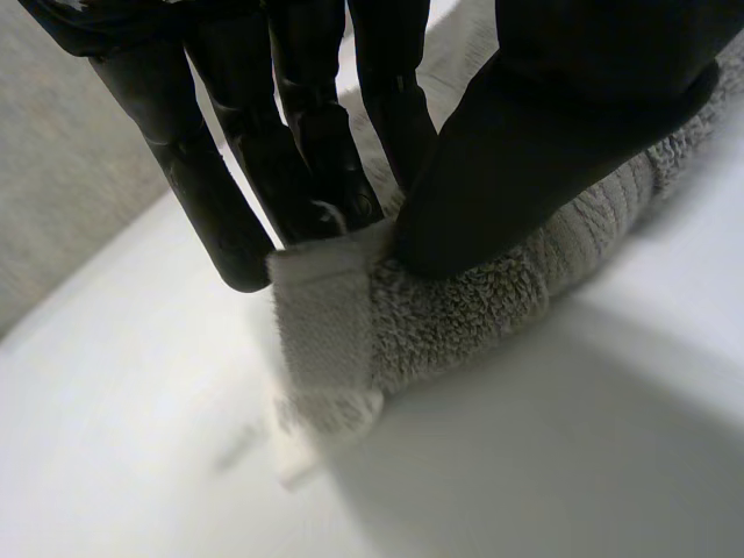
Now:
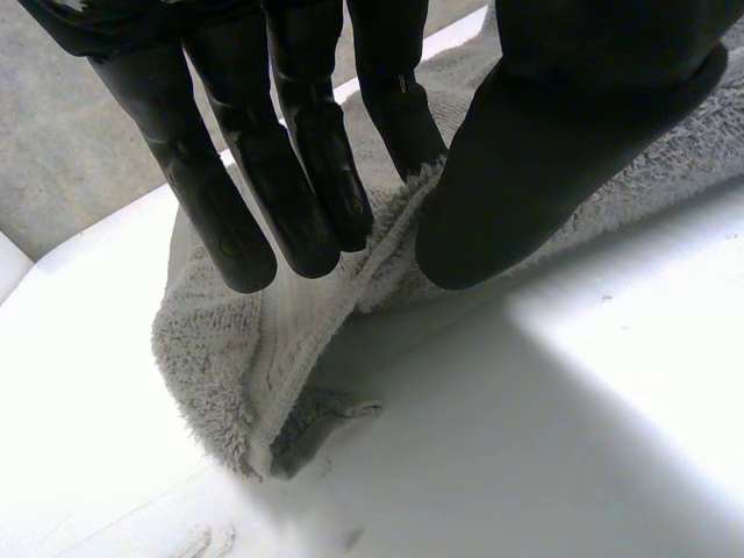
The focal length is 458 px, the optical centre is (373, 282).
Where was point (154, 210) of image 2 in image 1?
[110, 262]
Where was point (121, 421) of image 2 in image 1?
[141, 404]
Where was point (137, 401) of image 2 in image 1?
[151, 386]
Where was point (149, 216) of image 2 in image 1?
[107, 267]
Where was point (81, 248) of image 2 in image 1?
[44, 316]
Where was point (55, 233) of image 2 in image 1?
[10, 313]
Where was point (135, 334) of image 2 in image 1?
[129, 346]
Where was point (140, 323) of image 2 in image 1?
[131, 338]
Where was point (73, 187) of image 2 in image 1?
[21, 263]
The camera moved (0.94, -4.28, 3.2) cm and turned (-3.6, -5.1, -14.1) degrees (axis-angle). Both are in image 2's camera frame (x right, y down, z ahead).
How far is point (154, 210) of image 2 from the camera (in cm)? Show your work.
Same point in image 1: (110, 262)
Lens distortion: small
Without the rotation = (110, 262) rotated by (3.6, 5.1, 14.1) degrees = (175, 178)
Disparity in y = 178 - 210 = -32 px
Pixels from centre = 178 - 282 = -104 px
Depth = (focal length * move down - pixels from centre * move ahead) / disparity = (458 * (-4.28) - (-104) * 3.2) / (-32) = (-1960.24 - (-332.8)) / (-32) = -1627.44 / (-32) = 50.9 cm
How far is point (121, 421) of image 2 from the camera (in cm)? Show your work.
Same point in image 1: (141, 404)
Lens distortion: small
Without the rotation = (141, 404) rotated by (3.6, 5.1, 14.1) degrees = (174, 318)
Disparity in y = 318 - 421 = -103 px
Pixels from centre = 318 - 282 = 36 px
Depth = (focal length * move down - pixels from centre * move ahead) / disparity = (458 * (-4.28) - 36 * 3.2) / (-103) = (-1960.24 - 115.2) / (-103) = -2075.44 / (-103) = 20.1 cm
